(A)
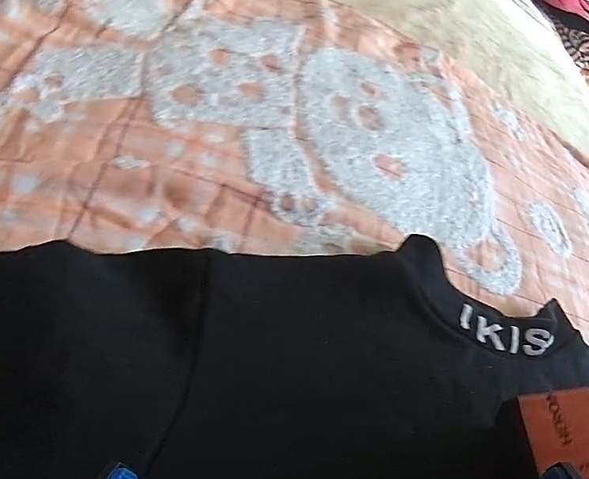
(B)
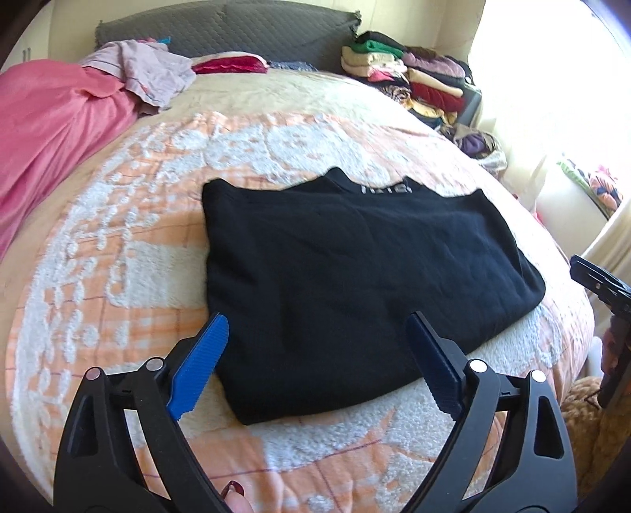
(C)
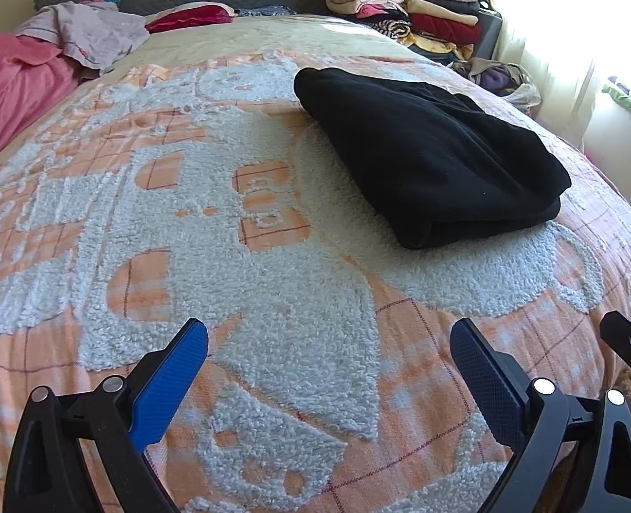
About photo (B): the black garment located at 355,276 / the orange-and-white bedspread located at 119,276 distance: 0.215 m
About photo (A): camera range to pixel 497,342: 0.268 m
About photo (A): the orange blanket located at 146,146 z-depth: 0.249 m
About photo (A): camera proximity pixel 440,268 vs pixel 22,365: pixel 22,365
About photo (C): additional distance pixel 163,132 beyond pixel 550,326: 0.116 m
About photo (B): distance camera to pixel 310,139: 0.426 m
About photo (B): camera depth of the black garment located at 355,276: 0.189 m
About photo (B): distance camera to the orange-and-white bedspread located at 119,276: 0.171 m
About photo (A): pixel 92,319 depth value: 0.157 m
